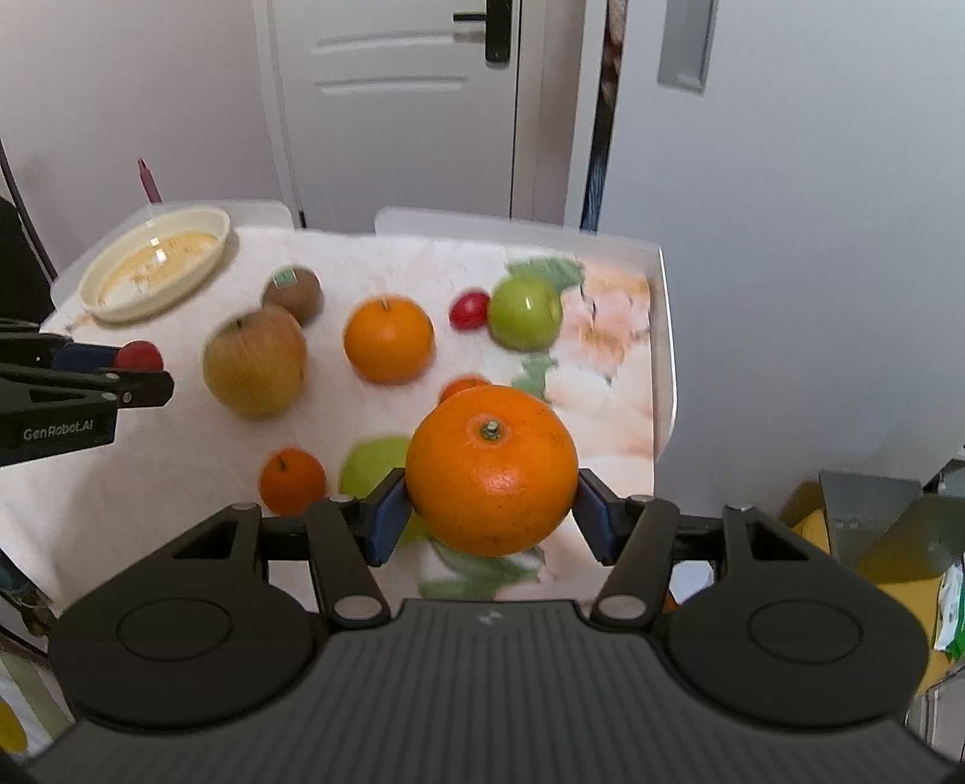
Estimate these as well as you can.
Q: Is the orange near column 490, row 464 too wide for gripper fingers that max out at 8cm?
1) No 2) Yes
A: 1) No
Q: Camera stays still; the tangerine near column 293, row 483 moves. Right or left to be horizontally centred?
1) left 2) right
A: 2) right
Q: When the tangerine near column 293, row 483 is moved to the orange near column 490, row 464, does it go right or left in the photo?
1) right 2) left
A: 1) right
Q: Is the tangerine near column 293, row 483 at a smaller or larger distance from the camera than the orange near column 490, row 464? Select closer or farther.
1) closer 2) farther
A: 2) farther
